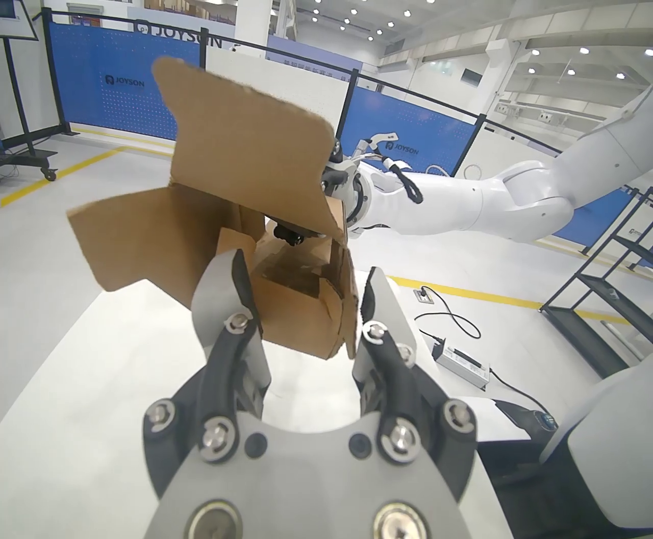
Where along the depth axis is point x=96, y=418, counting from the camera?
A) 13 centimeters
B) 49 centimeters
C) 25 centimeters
C) 25 centimeters

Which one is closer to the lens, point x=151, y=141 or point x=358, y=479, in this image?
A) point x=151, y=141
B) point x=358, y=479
B) point x=358, y=479

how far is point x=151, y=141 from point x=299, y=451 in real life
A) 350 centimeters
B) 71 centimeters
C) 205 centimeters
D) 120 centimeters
A) 350 centimeters

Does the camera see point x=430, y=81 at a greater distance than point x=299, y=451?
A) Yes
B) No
A) Yes

